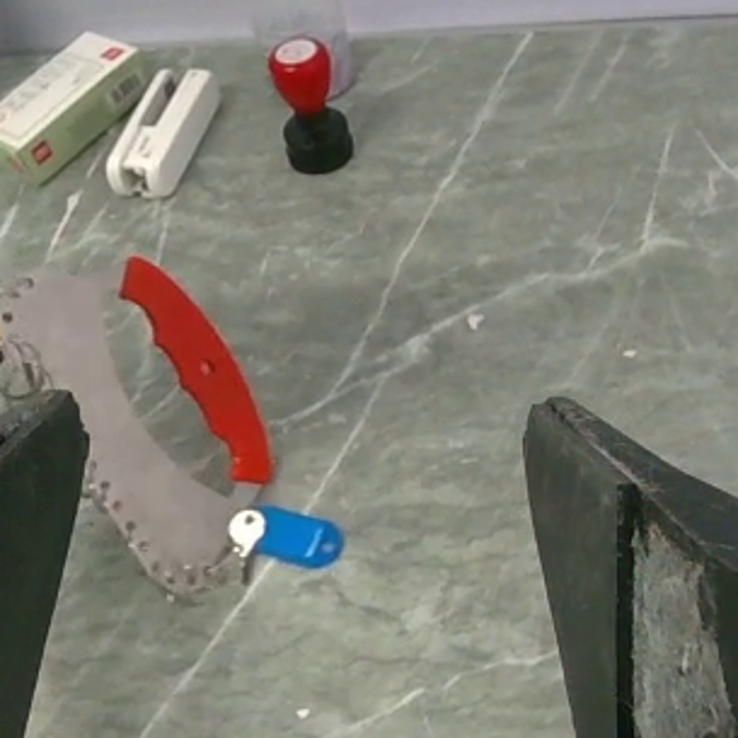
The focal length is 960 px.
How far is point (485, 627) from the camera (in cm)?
37.4
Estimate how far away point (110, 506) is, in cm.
38.8
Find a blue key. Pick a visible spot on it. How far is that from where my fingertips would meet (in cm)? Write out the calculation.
Where the fingertips would meet: at (320, 406), depth: about 14.9 cm
Blue key: at (303, 540), depth: about 40.7 cm
Forward = object depth - fingertip depth = 40.7 - 14.9 = 25.8 cm
Right of the fingertips: about -1.2 cm
Down from the fingertips: about 8.7 cm
Total distance = sqrt(forward^2 + right^2 + down^2) = sqrt(25.8^2 + (-1.2)^2 + 8.7^2) = 27.3 cm
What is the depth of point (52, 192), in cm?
61.0
